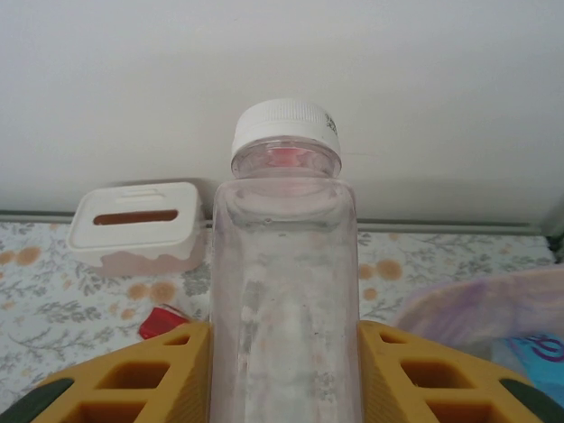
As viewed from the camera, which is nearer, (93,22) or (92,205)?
(93,22)

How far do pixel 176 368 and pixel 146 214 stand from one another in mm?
524

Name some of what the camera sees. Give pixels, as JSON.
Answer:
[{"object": "clear bottle", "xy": [286, 265]}]

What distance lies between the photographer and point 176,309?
53.9 centimetres

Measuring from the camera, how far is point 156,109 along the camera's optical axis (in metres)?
0.501

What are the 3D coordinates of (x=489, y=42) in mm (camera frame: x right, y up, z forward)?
(239, 194, 404)

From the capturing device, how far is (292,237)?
90 millimetres

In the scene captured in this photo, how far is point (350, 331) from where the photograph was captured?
8.7 centimetres

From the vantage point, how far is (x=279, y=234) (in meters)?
0.091

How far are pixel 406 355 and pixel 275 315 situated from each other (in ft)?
0.098

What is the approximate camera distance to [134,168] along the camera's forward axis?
1.950ft

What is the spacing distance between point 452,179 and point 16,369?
2.340 feet

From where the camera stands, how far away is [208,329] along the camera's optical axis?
0.085m

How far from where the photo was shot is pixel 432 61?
42.6cm

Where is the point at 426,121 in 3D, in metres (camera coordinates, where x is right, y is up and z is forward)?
(0.203, 0.127, 0.495)

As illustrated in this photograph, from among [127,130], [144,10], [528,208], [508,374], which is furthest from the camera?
[528,208]

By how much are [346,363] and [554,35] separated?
486 millimetres

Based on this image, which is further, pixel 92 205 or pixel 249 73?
pixel 92 205
